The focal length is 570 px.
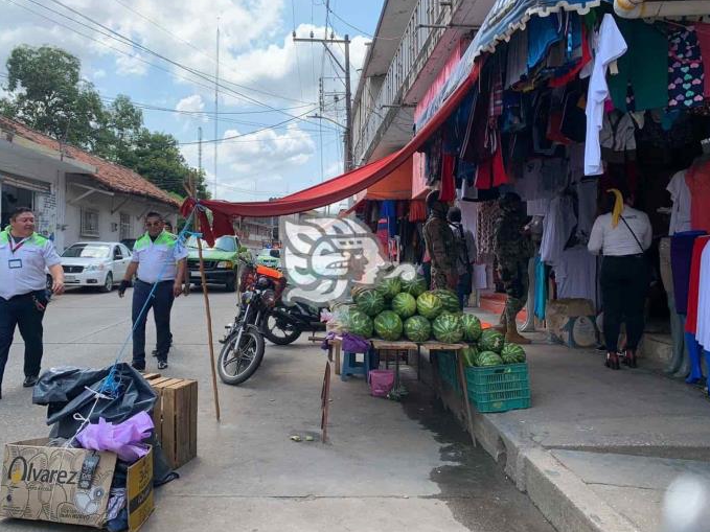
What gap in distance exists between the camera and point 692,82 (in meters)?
3.80

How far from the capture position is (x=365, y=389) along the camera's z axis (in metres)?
6.39

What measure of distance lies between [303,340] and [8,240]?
15.9 ft

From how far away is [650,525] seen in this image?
2.68 m

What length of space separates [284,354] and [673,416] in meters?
5.20

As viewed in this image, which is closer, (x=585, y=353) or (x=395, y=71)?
(x=585, y=353)

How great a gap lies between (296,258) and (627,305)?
462cm

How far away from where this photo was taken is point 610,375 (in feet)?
17.8

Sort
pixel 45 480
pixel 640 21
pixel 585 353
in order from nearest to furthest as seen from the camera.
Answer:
pixel 45 480 → pixel 640 21 → pixel 585 353

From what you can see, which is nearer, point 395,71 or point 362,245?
point 362,245

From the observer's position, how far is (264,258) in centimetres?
1024

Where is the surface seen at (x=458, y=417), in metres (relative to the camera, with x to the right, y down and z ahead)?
(0.94, 1.38, 5.21)

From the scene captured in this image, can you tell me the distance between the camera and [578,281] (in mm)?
7209

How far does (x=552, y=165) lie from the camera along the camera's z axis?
708cm

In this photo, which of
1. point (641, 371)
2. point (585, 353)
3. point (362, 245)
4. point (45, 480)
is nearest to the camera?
point (45, 480)

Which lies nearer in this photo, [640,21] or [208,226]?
[640,21]

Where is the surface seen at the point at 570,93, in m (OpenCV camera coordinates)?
(1.83, -1.47, 4.84)

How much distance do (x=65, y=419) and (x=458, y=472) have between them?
2.57m

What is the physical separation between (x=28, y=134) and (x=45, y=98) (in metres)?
11.0

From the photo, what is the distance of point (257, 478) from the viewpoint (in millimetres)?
3794

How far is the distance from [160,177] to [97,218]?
1424cm

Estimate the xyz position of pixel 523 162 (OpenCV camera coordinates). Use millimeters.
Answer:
(1997, -1229, 6757)

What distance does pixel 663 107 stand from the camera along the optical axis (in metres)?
3.89
